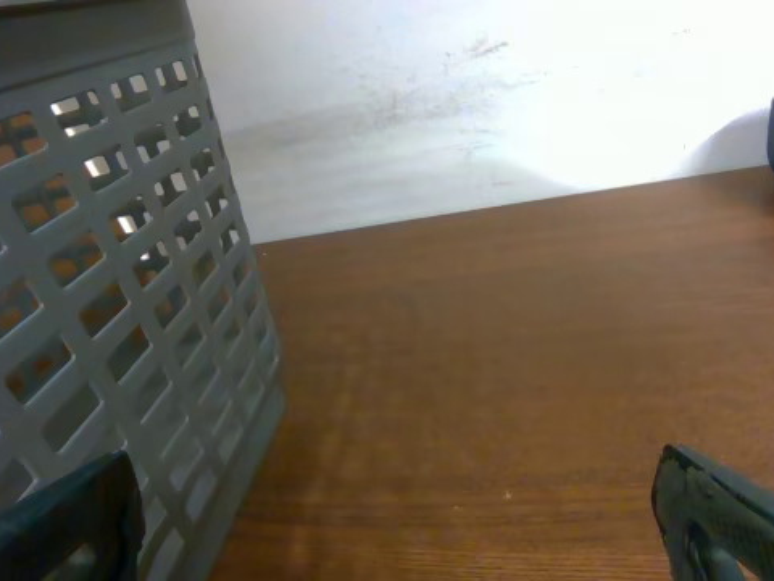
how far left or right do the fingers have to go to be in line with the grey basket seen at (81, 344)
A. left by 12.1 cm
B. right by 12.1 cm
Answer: A.
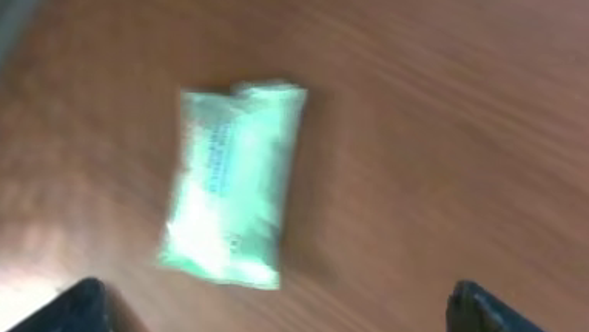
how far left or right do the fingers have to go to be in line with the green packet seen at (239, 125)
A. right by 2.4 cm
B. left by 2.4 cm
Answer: B.
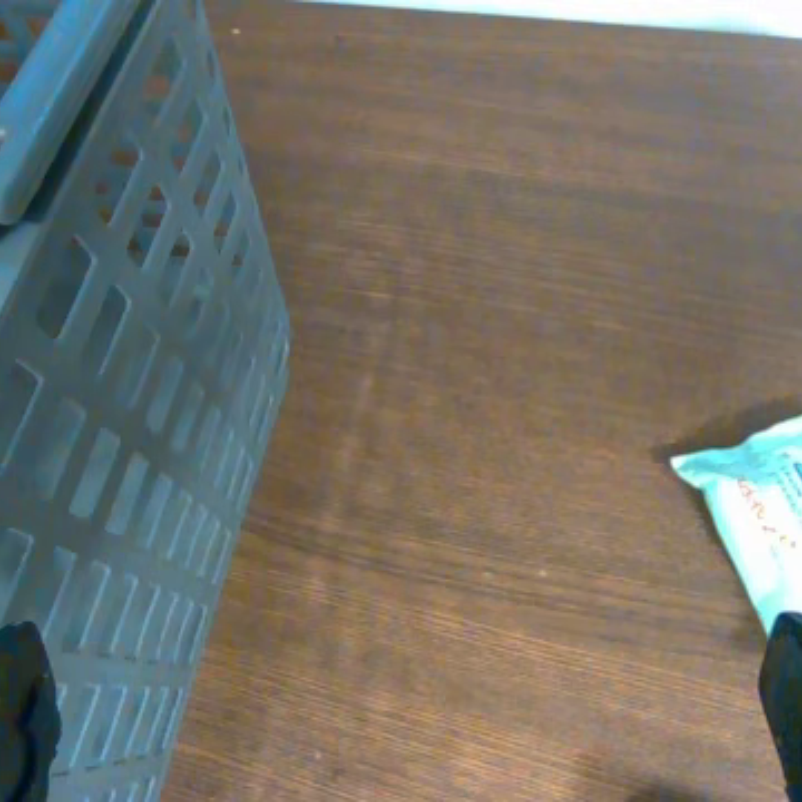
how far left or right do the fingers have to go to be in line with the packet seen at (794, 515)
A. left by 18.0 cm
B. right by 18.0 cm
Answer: B.
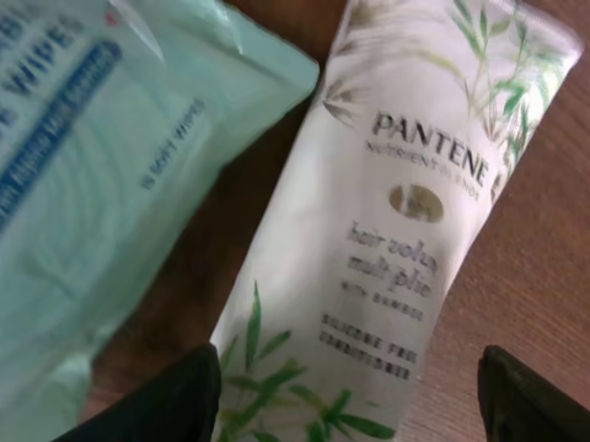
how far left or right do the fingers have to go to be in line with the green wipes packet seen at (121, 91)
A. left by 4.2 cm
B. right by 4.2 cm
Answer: A.
